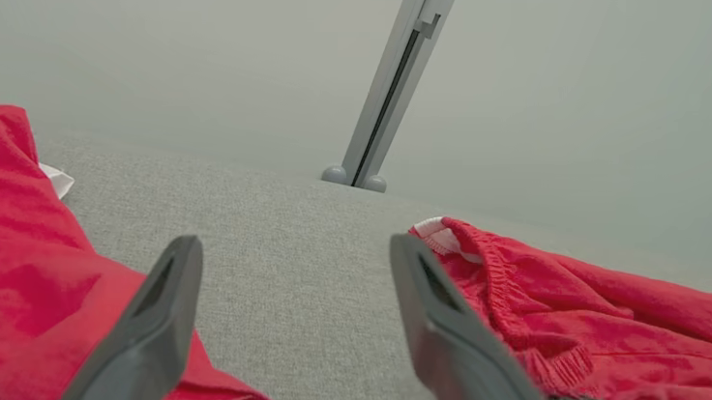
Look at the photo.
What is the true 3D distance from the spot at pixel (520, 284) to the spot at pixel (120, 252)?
They're about 24.5 centimetres apart.
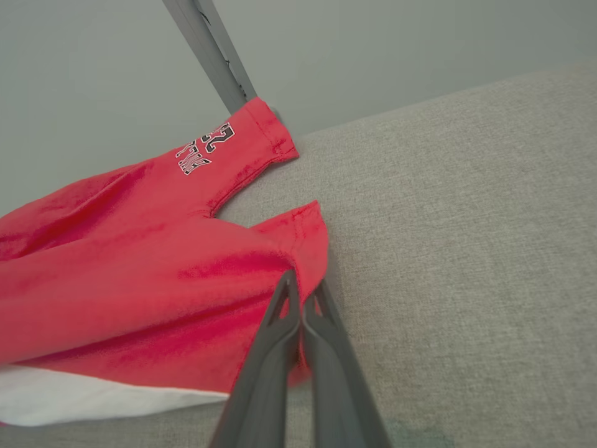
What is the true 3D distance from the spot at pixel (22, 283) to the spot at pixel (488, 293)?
They're about 28.1 centimetres apart.
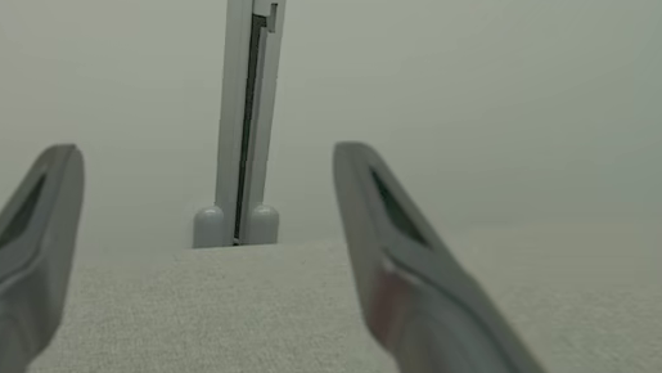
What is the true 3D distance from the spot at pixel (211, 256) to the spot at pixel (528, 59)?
They're about 56.7 centimetres apart.
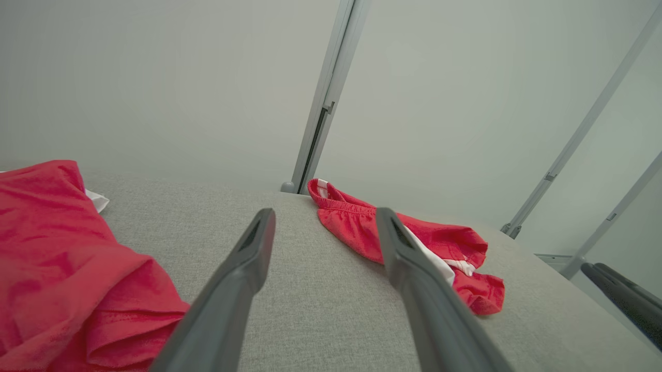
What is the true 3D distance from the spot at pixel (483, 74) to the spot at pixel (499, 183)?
They're about 44.1 centimetres apart.
